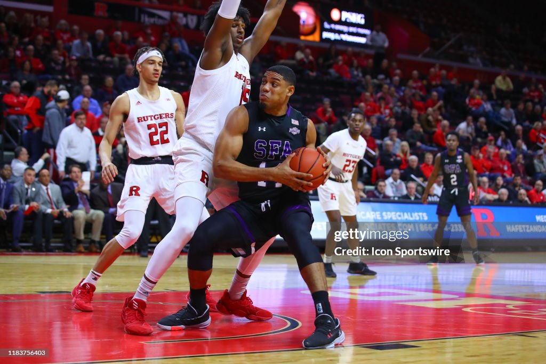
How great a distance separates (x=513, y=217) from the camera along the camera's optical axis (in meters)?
15.0

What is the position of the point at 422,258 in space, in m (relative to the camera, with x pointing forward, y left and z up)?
(13.03, -3.01, -1.53)

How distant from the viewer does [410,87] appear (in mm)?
21594

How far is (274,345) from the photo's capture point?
3.89 metres

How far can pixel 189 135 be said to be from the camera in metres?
4.75

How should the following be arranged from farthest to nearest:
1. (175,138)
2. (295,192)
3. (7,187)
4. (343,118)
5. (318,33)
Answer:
1. (318,33)
2. (343,118)
3. (7,187)
4. (175,138)
5. (295,192)

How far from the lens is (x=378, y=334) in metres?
4.34

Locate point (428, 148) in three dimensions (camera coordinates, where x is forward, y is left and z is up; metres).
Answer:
(17.92, -4.32, 0.91)

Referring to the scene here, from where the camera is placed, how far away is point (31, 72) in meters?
14.4

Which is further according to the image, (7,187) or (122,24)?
(122,24)

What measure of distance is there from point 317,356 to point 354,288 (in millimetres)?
3794

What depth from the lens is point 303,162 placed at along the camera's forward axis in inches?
165

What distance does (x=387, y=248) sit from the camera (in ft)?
44.1

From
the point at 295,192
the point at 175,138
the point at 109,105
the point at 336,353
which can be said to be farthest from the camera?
the point at 109,105

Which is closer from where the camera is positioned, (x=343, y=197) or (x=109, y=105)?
(x=343, y=197)

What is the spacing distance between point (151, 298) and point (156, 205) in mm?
5834

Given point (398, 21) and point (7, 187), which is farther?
point (398, 21)

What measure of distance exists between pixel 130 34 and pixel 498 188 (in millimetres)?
11399

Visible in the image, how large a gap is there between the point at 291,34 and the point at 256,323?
63.6ft

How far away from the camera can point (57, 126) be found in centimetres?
1223

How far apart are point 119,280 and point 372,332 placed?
12.6ft

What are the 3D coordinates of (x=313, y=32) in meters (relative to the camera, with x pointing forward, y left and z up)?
(23.55, -1.46, 5.45)

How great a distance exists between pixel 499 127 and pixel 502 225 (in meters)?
7.86
